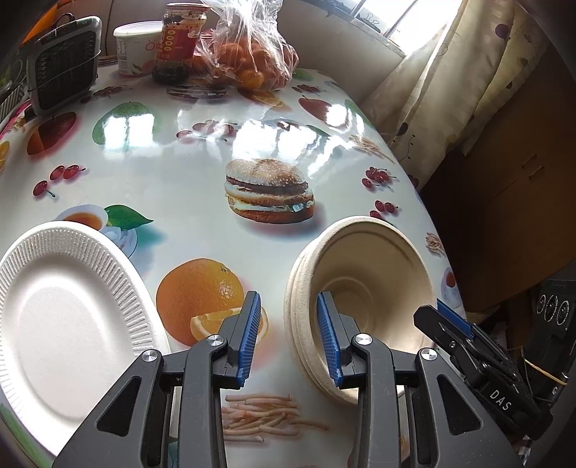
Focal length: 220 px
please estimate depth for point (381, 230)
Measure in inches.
6.0 inches.
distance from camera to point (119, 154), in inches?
6.2 inches.
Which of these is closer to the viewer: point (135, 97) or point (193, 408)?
Point (193, 408).
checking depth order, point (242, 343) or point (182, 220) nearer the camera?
Point (242, 343).
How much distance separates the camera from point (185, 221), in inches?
6.4 inches.
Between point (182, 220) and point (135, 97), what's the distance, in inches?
8.6 inches.
